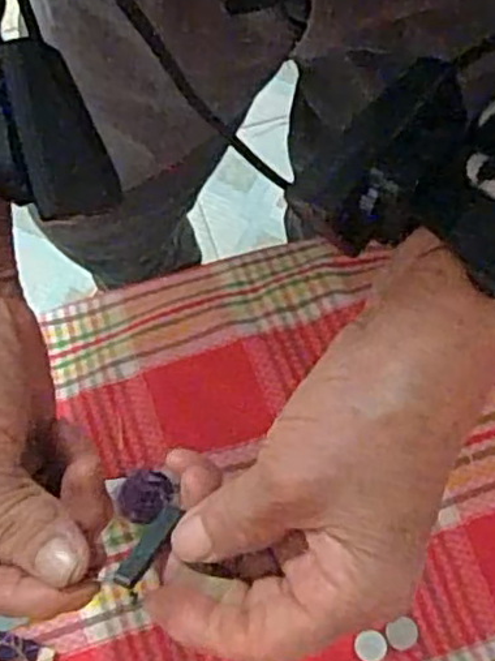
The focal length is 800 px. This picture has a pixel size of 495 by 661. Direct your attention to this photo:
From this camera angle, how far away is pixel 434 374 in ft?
0.801

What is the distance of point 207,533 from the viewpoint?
0.276 m

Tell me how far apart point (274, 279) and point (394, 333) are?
0.998ft

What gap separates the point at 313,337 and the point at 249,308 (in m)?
0.051

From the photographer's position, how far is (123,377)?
515mm

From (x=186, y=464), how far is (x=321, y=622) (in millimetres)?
81

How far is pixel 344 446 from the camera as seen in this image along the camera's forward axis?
0.795 feet

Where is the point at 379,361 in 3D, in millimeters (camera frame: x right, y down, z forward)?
(41, 10, 249)

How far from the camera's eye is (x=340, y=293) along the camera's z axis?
0.527m

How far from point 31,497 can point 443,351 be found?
15.1 centimetres

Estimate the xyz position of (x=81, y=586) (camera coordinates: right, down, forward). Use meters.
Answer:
(-0.057, 0.088, 0.273)

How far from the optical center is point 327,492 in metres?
0.244

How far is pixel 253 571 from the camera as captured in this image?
29.1 cm

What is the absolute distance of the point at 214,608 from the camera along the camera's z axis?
270 mm

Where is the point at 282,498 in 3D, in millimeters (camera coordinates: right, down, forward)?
(11, 52, 248)

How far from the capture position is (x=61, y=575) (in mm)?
273
